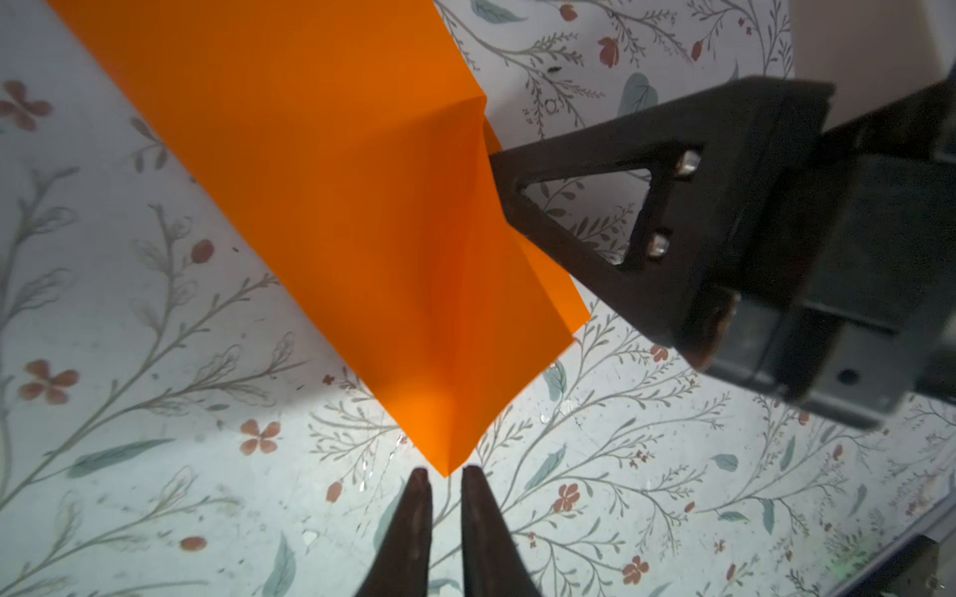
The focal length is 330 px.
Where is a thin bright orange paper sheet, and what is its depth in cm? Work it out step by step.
Location: (316, 106)
Endpoints: (247, 239), (462, 62)
Apparent size = sqrt((462 - 247)**2 + (239 - 62)**2) = 278 px
Physical size ~ 10.0 cm
Depth = focal length * physical size / apparent size = 330 * 10.0 / 278 = 11.9 cm
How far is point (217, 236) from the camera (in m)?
0.11
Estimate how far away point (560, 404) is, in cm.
16.2
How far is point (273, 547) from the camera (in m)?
0.13
